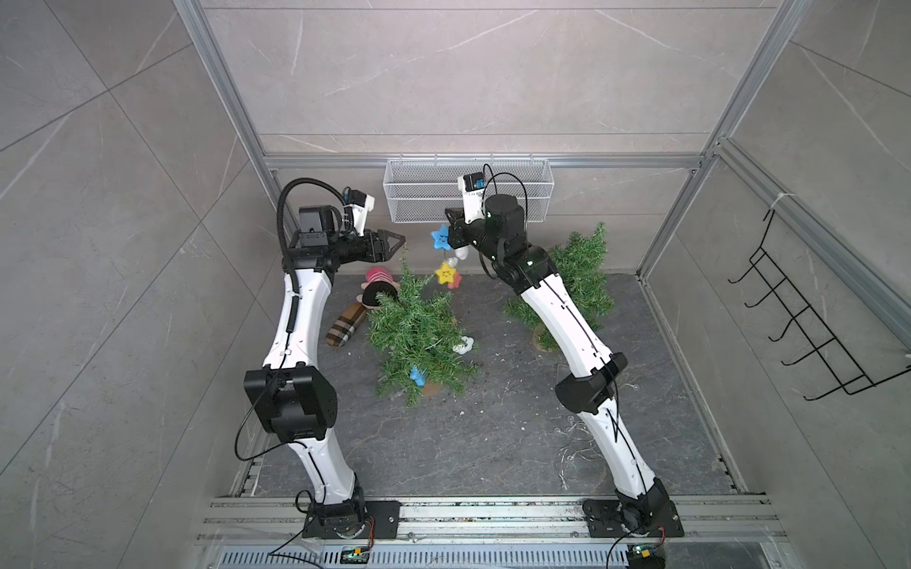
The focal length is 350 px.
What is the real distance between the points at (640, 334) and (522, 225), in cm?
69.8
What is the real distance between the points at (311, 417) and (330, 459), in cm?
11.7
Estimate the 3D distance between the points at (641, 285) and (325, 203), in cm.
109.0
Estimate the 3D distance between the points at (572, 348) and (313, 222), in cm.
51.1
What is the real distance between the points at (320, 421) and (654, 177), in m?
1.04
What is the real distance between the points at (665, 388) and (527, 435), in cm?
42.0
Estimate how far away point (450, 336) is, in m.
0.79
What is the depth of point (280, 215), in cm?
59.0
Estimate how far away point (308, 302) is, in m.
0.55
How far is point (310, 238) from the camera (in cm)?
63.6
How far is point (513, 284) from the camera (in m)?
0.60
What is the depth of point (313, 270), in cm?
57.8
